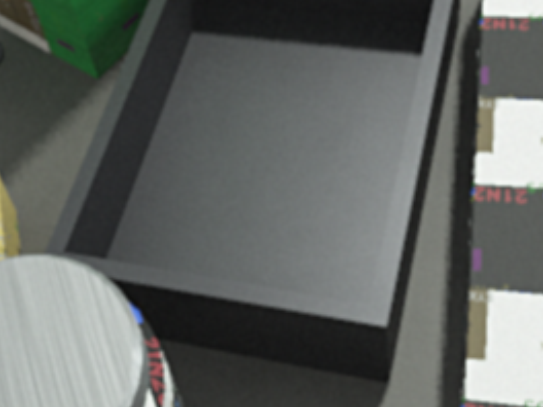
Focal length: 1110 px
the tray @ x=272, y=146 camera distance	45.8 cm
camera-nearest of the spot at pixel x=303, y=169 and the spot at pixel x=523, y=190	the spot at pixel x=523, y=190
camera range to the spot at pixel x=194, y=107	47.4 cm
